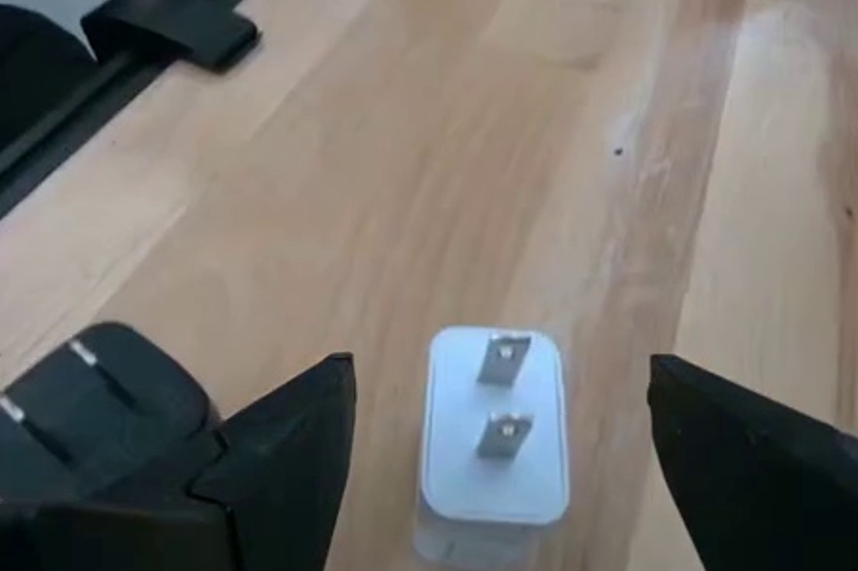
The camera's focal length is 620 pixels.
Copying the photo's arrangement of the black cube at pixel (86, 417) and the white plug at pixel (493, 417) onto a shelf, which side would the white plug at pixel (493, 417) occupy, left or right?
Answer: Right.
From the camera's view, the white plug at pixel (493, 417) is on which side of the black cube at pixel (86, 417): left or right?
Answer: Right.
